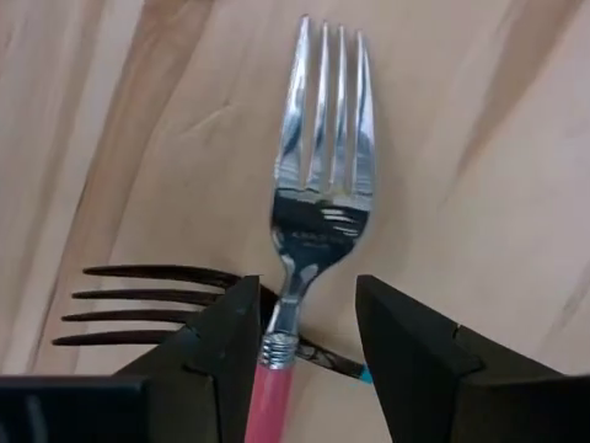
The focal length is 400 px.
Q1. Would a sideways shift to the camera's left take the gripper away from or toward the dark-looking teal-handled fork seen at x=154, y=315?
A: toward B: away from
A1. A

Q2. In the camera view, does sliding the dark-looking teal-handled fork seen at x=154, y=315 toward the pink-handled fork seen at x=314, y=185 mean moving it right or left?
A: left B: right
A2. B

